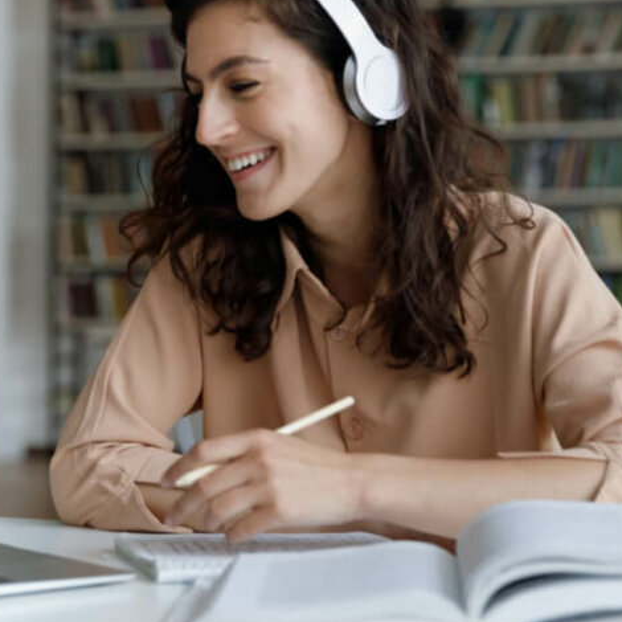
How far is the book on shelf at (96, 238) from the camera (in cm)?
684.8
